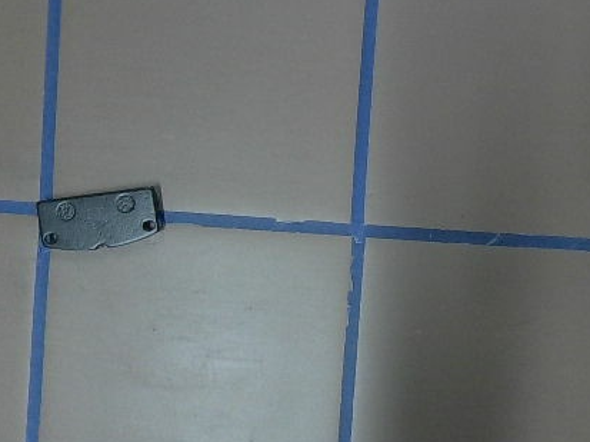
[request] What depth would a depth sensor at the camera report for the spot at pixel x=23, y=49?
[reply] 533 millimeters
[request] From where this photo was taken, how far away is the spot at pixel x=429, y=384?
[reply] 497 millimeters
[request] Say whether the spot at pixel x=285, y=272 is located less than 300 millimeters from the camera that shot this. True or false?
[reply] False
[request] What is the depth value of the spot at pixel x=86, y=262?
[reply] 526 millimeters
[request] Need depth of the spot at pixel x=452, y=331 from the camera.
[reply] 495 millimeters
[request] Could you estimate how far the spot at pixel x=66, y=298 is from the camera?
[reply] 528 millimeters
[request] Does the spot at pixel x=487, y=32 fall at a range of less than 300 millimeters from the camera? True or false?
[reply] False
